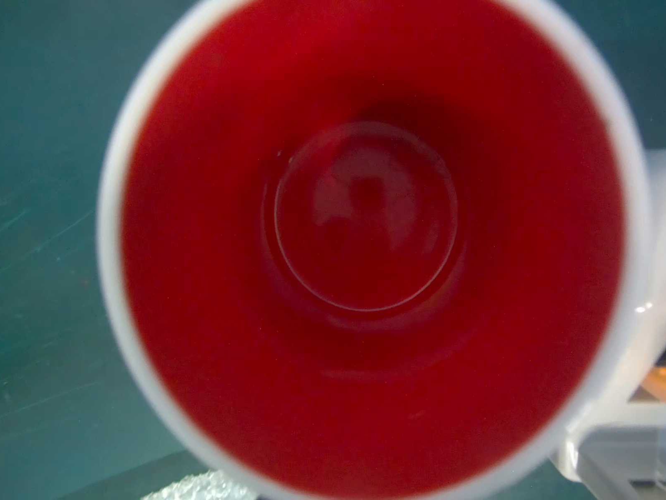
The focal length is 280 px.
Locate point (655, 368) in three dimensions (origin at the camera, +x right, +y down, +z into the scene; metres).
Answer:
(0.097, 0.033, 0.079)

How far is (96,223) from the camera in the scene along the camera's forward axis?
13.6cm

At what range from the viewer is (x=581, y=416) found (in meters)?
0.09

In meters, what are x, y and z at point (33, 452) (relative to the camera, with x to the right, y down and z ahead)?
(-0.156, 0.099, 0.158)

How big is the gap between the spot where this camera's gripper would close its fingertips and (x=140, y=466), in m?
0.13

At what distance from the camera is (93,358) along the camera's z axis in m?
0.15

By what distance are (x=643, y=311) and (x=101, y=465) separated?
238 millimetres

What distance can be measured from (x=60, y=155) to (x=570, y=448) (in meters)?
0.24

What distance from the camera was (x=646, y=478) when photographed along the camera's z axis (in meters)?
0.09

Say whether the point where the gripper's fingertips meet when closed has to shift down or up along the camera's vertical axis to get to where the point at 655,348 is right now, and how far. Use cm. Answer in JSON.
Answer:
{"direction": "up", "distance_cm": 2.3}

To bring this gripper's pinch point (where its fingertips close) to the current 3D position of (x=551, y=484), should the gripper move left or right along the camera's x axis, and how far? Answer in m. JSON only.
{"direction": "right", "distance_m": 0.101}

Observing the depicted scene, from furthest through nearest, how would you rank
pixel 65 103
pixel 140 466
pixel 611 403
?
1. pixel 140 466
2. pixel 65 103
3. pixel 611 403

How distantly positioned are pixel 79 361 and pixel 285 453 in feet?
0.48

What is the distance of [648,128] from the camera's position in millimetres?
107

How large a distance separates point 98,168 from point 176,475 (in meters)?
0.15

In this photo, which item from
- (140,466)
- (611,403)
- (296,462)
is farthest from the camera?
(140,466)

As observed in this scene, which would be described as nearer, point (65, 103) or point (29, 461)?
point (65, 103)

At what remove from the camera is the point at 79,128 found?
5.16 inches

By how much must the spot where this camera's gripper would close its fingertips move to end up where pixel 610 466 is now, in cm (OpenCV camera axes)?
(8.9, 2.1, -0.4)

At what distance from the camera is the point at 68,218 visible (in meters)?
0.14

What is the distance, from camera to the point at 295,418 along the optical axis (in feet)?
0.22

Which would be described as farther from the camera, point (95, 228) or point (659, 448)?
point (95, 228)

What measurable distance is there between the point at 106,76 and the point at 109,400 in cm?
14.4

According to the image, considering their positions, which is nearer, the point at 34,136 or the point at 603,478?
the point at 603,478

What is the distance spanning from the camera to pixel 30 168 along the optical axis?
0.14 metres

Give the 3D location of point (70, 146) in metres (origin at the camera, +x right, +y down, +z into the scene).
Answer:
(-0.118, -0.044, 0.133)

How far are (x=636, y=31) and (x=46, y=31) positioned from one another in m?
0.25
